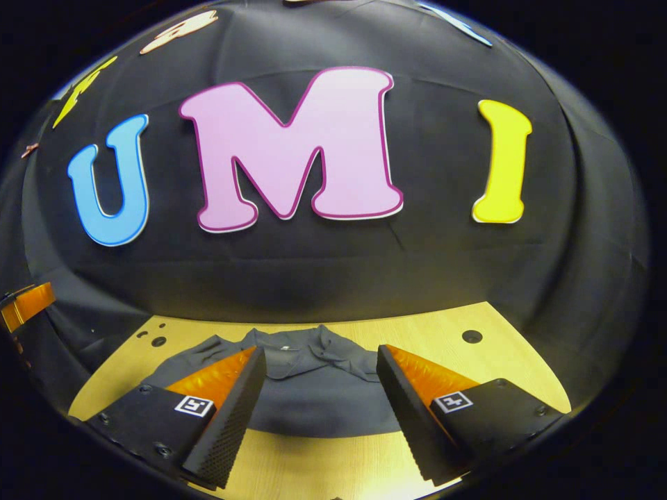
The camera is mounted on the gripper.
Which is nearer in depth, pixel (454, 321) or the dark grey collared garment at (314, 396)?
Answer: The dark grey collared garment at (314, 396)
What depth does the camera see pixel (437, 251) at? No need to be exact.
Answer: 42 cm
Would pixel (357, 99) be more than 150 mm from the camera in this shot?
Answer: Yes
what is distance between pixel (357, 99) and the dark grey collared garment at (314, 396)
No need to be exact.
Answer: 56 cm
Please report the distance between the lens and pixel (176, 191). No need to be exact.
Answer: 31 cm
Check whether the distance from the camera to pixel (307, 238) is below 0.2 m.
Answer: No
